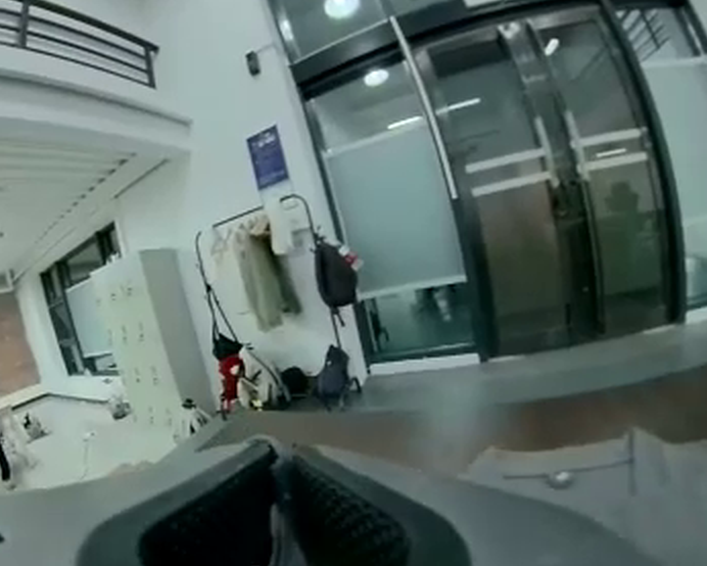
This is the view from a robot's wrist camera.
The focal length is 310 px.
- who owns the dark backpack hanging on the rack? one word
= Unknown
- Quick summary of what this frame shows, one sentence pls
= A tilted view of a bright indoor space with glass double doors, a rack of clothes and bags, and pale lockers, with dark gripper fingers at the bottom edge.
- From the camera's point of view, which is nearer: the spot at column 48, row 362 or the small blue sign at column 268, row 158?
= small blue sign at column 268, row 158
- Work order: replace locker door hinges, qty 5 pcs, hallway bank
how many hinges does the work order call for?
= 5 pcs
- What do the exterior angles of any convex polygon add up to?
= They add up to 360 degrees, taking one at each vertex.
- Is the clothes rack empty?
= No, there are clothes and bags on it.
